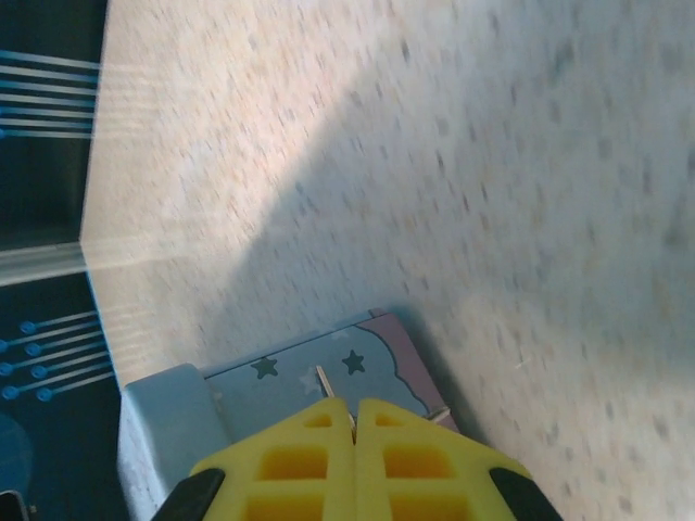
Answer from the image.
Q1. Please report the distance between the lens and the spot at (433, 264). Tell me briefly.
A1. Around 12.9 cm.

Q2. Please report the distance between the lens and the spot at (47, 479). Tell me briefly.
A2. Around 61.5 cm.

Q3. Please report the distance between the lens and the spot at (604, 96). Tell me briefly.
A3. Around 8.7 cm.

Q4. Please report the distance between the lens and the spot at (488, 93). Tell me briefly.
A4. Around 10.6 cm.

